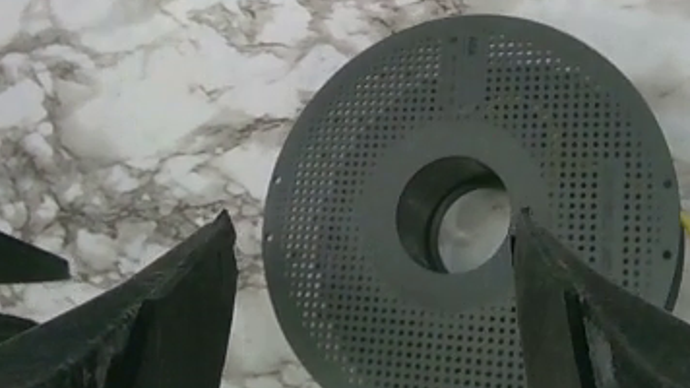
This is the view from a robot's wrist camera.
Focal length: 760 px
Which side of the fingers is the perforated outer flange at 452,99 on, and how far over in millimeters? 31 mm to the right
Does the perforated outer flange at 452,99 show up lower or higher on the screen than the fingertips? Higher
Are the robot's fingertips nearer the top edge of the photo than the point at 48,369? Yes
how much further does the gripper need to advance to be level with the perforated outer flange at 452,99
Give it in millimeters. Around 170 mm
